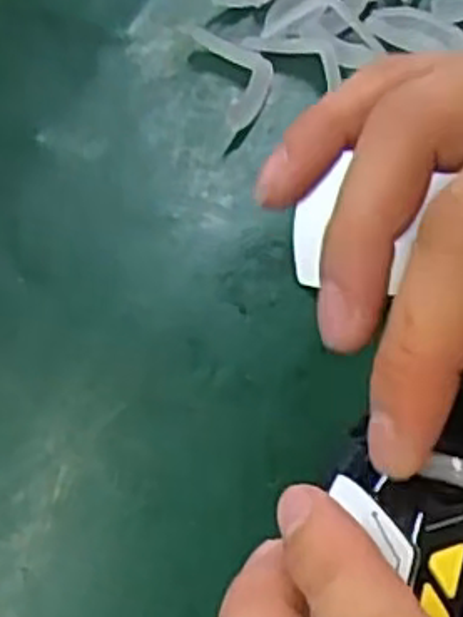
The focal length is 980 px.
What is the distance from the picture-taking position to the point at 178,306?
29.4 cm

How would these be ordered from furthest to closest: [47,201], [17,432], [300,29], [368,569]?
1. [300,29]
2. [47,201]
3. [17,432]
4. [368,569]

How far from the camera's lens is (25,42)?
1.129 ft

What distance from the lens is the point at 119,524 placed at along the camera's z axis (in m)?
0.251

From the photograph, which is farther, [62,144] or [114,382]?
[62,144]

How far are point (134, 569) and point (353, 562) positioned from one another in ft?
0.235

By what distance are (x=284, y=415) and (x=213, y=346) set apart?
30 millimetres

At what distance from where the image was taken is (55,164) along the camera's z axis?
318 mm

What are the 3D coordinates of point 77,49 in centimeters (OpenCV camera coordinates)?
(-5.4, -9.1, 34.4)

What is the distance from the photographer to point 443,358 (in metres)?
0.204

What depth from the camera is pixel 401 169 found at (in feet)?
0.701

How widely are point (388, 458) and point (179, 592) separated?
2.70 inches

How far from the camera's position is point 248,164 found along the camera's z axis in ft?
1.056

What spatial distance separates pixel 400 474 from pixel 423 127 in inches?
3.00

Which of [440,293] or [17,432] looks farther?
[17,432]

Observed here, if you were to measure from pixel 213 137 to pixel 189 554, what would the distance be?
143mm

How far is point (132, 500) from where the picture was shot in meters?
0.255

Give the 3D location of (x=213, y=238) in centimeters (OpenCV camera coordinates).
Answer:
(-0.6, -2.2, 30.6)

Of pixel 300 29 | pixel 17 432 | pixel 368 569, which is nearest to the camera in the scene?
pixel 368 569

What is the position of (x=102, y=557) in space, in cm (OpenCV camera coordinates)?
(-3.3, 6.3, 24.7)

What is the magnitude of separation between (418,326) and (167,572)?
9.4 cm

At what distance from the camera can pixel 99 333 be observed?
11.32 inches

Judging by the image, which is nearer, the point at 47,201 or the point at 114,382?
the point at 114,382
